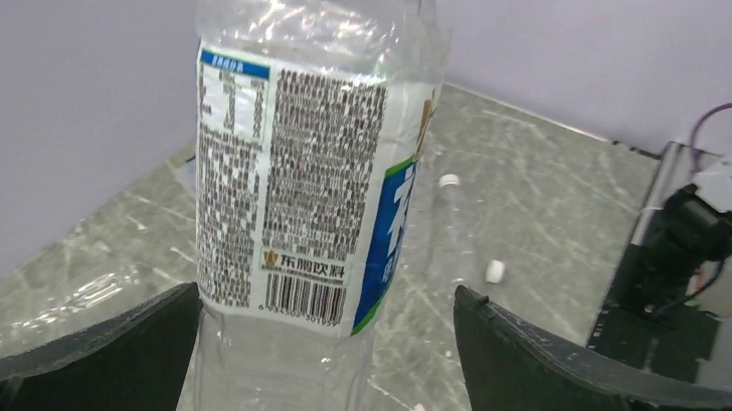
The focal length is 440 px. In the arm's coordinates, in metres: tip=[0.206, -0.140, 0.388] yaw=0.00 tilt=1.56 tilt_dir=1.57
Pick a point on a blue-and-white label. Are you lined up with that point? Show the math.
Blue-and-white label: at (390, 221)
Going straight down, the gripper lands at: (326, 294)
Error right in the image: about 0.020 m
Error up in the image: about -0.002 m
Image right, in the arm's axes = (cos(yaw), sin(yaw)) = (cos(0.00), sin(0.00)) = (1.000, 0.000)
Image up, in the arm's axes = (-sin(yaw), cos(yaw)) = (0.000, 1.000)
Move = error right * image right + error up * image up = 0.020 * (1.000, 0.000) + (-0.002) * (0.000, 1.000) = (0.020, -0.002) m
Target = tip + move = (0.206, -0.140) + (0.020, -0.002) = (0.226, -0.142) m
Length of the move = sqrt(0.020^2 + (-0.002)^2) = 0.02010 m
Lined up (within 0.02 m)? 0.02010 >= 0.02, so no
